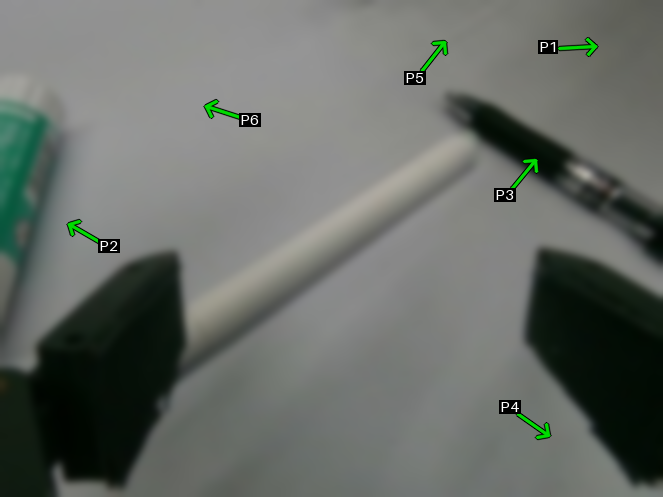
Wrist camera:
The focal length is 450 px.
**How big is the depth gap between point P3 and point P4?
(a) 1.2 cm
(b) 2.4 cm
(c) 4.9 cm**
(c)

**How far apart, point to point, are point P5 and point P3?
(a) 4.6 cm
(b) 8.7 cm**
(b)

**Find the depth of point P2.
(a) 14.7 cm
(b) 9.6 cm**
(a)

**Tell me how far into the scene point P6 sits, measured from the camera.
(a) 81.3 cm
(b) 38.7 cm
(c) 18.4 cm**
(c)

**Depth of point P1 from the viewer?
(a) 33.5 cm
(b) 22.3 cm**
(b)

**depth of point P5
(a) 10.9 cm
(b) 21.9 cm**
(b)

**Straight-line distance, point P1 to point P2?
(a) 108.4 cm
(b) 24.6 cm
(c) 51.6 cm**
(b)

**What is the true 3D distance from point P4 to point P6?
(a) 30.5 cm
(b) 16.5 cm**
(b)

